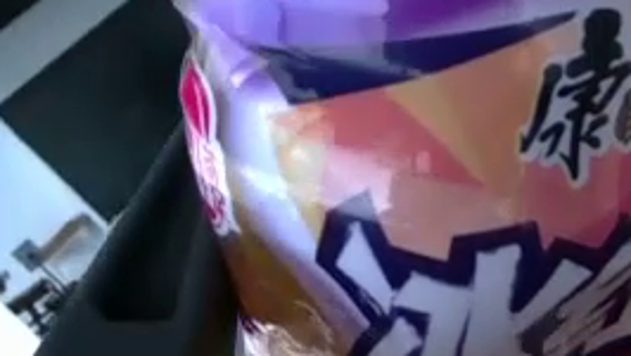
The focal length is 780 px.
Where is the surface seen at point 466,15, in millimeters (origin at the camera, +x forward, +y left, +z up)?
(60, -12, 13)

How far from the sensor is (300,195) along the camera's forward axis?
0.07 meters

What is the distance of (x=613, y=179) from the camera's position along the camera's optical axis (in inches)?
2.71

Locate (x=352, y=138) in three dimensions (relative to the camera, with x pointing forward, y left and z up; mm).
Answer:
(68, -3, 3)

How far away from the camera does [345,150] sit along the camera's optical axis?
0.07 metres

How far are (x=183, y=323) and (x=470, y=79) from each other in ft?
0.13

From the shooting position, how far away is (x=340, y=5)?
0.06 meters

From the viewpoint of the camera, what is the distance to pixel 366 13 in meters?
0.06

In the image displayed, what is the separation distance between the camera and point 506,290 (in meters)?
0.07

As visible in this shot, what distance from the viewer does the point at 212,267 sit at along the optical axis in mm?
89

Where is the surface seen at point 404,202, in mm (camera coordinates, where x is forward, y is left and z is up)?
(70, -8, -2)

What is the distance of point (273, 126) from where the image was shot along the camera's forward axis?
2.79 inches

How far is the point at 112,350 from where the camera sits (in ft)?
0.26
